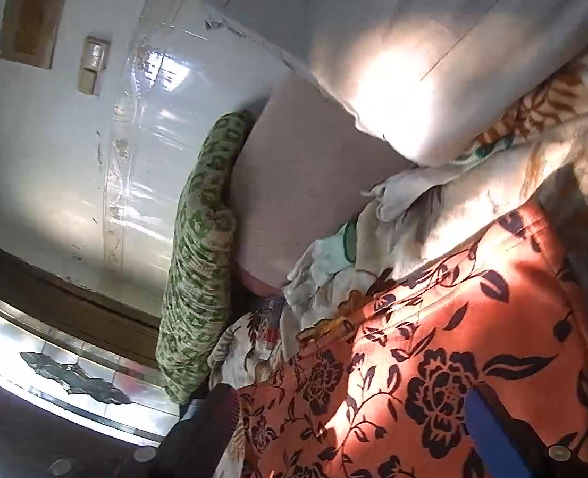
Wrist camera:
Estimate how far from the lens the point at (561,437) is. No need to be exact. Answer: 10cm from the camera.
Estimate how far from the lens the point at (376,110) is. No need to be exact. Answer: 26cm from the camera.
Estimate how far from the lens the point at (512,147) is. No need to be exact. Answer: 23cm from the camera.
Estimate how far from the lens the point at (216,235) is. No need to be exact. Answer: 56cm from the camera.
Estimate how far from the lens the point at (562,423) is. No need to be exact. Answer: 10cm from the camera.
